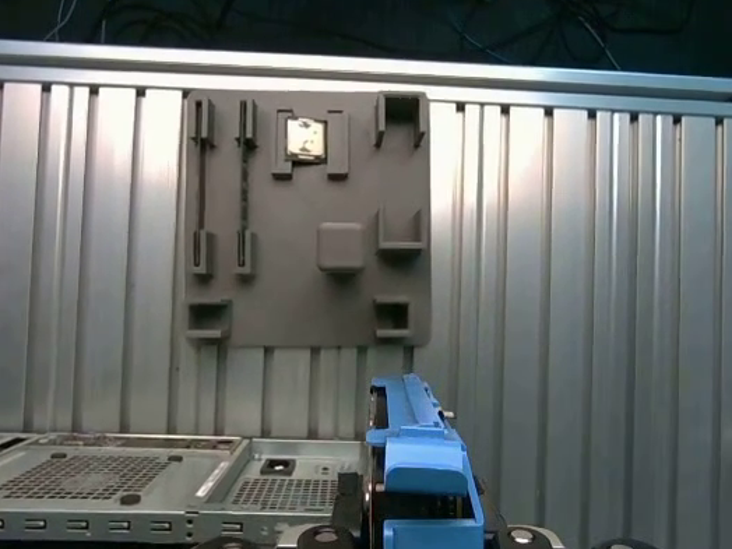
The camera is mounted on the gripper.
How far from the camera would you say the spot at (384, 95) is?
About 44.0 centimeters
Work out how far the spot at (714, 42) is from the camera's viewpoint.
About 134.8 centimeters
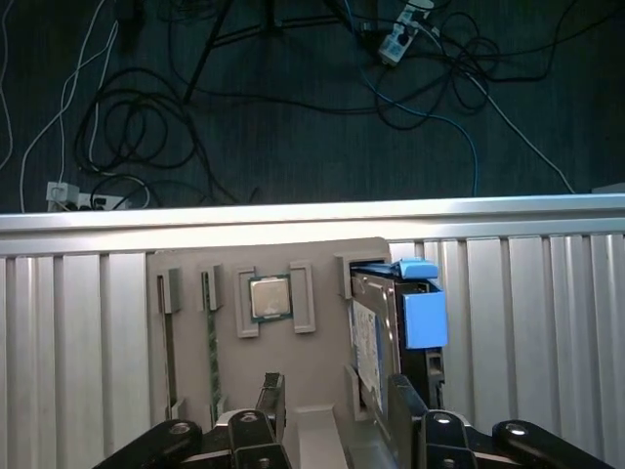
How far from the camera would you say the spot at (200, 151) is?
About 115.6 centimeters
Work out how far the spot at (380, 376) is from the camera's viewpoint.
About 22.4 centimeters
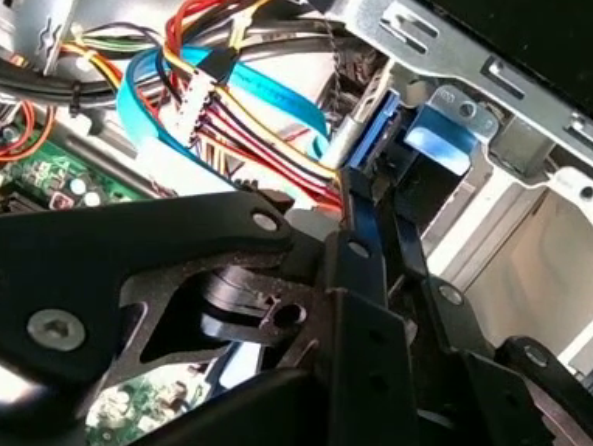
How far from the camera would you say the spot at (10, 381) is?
About 6.7 centimeters
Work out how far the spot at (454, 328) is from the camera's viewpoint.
About 11.3 centimeters
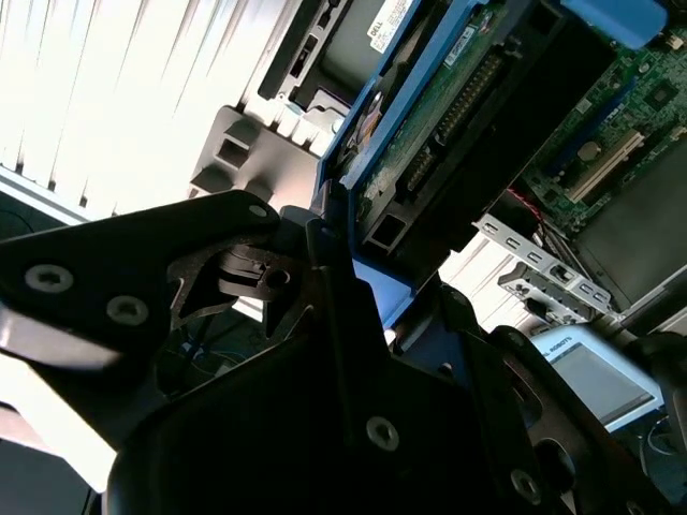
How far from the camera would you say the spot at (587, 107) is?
About 40.1 centimeters
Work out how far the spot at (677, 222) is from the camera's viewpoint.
About 37.2 centimeters
